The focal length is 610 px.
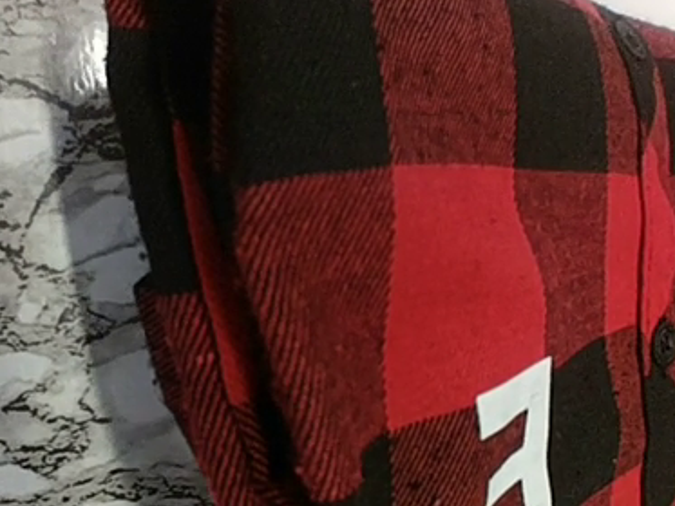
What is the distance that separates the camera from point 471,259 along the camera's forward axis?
0.09 metres

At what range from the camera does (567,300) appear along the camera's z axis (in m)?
0.11

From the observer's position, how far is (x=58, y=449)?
4.59 inches

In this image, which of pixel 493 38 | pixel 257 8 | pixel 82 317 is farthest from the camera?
pixel 82 317

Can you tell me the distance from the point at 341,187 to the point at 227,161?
1.5cm

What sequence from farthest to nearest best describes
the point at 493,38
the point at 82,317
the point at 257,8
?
1. the point at 82,317
2. the point at 493,38
3. the point at 257,8

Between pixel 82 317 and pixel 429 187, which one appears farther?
pixel 82 317

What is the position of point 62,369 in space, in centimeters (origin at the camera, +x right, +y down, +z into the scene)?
(-5.8, 2.3, 11.8)

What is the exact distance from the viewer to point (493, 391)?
98 mm

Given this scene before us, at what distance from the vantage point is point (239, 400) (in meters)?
0.07

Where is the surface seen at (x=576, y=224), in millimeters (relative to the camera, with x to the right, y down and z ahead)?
(48, -7, 118)

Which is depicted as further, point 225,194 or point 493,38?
point 493,38

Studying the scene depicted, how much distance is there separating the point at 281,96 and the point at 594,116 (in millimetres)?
80

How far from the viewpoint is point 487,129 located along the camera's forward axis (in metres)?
0.10

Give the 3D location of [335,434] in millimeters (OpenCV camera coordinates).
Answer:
(0, 24, 77)

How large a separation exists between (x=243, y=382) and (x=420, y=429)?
2.9 centimetres

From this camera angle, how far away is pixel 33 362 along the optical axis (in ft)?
0.38

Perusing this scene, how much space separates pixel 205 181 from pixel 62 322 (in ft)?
0.21

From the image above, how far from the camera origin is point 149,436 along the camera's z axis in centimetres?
12.6

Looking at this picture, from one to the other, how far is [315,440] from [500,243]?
0.05 meters

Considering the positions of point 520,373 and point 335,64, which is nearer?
point 335,64

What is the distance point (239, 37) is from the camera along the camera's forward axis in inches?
2.79

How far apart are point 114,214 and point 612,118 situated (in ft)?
0.36
